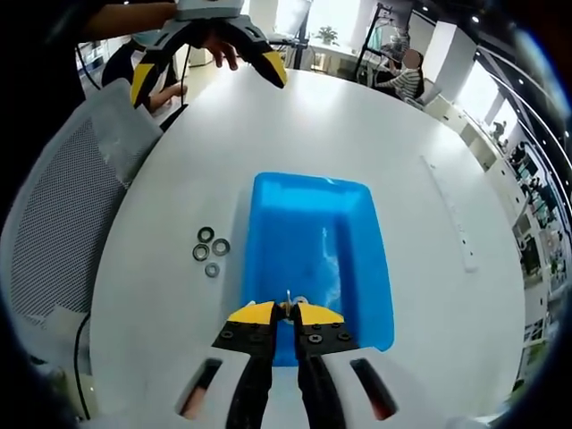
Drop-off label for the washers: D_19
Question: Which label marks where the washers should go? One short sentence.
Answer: The washers should go to D_19.

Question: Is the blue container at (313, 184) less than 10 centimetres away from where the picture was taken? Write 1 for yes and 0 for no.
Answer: 0

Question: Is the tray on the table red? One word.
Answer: Blue.

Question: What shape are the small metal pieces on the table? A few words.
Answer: Round flat rings.

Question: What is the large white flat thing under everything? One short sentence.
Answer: It is a table.

